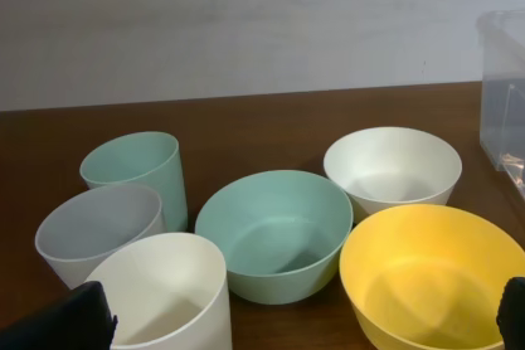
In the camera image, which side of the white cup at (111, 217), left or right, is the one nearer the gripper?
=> right
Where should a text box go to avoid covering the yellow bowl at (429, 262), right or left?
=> left
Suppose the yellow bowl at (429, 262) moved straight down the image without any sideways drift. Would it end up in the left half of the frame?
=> no
